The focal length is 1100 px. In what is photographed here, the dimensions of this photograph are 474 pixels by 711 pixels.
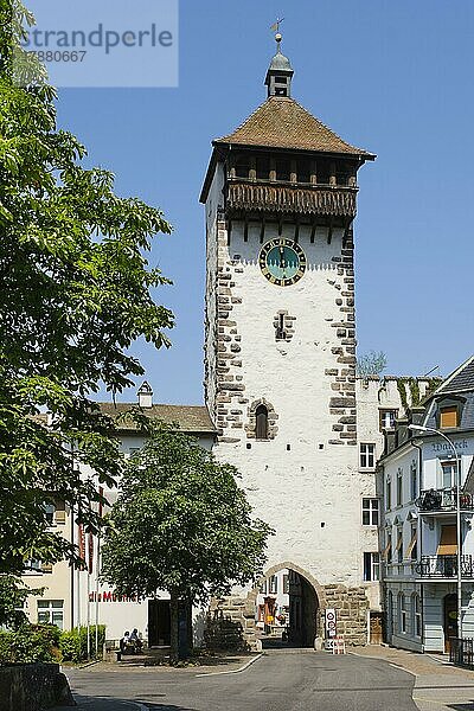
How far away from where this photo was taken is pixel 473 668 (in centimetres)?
3847

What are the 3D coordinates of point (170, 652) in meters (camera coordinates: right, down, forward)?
(-2.71, 11.99, 44.28)

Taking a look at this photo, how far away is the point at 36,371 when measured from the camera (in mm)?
17312

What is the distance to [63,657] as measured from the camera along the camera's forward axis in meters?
42.4

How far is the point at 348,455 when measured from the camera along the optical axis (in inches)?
2018

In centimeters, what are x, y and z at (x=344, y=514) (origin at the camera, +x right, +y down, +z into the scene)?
(497, 739, 5078)

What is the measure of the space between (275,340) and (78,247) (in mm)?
34309

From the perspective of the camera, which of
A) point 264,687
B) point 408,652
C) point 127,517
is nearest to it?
point 264,687

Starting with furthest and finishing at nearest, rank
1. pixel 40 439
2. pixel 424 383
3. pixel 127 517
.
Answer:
1. pixel 424 383
2. pixel 127 517
3. pixel 40 439

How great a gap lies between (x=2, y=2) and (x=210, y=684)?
72.7 feet

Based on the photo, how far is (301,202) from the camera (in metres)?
51.4

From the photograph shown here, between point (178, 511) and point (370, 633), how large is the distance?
18860 mm

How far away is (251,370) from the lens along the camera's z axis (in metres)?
51.2

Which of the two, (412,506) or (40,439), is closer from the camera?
(40,439)

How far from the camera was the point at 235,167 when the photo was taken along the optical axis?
51.3m

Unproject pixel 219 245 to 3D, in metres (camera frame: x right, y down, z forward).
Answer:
(-0.81, -5.16, 51.62)

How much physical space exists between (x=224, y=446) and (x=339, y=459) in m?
5.46

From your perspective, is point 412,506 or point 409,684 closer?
point 409,684

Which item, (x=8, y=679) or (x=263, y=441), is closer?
(x=8, y=679)

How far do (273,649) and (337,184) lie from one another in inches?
871

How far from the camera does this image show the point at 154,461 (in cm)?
4244

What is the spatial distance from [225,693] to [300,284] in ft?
86.3

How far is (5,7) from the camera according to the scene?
17219 millimetres
